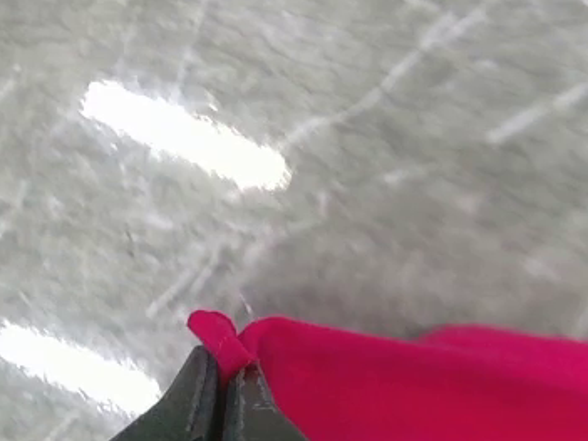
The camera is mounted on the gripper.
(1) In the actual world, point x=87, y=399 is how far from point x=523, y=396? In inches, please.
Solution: 6.4 inches
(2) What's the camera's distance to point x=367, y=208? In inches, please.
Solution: 10.3 inches
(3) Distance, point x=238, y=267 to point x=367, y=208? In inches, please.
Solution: 2.2 inches
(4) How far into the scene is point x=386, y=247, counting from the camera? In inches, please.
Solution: 10.3 inches
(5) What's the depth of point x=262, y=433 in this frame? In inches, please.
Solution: 3.6 inches
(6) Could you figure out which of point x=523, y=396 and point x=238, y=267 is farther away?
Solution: point x=238, y=267
